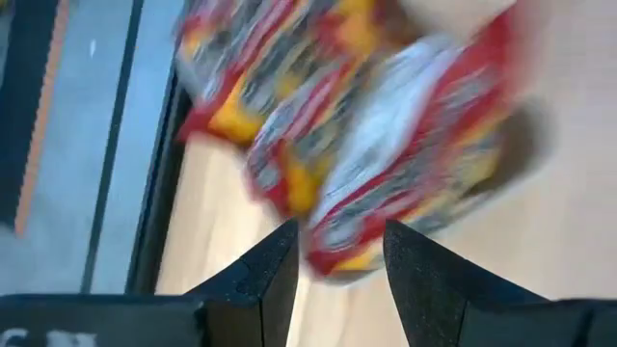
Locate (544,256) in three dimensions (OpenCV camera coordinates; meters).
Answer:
(0.151, 0.052, 0.200)

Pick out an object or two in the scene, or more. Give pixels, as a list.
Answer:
- packets (387,165)

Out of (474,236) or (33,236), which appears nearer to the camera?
(474,236)

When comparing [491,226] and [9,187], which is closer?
[491,226]

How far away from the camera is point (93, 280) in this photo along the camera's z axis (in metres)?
1.57

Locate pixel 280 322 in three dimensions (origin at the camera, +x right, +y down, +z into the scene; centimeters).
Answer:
(-0.7, 3.5, 7.4)

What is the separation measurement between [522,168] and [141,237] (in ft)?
1.09

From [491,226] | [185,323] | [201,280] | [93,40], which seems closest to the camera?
[185,323]

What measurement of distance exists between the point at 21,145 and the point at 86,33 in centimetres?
74.9

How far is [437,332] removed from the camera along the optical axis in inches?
2.72

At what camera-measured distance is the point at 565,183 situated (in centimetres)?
19.7

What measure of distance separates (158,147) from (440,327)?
29.4 centimetres

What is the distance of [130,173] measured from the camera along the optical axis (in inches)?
59.08

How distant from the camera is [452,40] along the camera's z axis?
0.732 feet

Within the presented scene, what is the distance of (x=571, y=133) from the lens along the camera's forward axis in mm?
197

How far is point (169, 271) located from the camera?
31.0 centimetres

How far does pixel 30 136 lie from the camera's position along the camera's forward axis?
1.74 m

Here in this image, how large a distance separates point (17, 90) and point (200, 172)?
7.335 feet
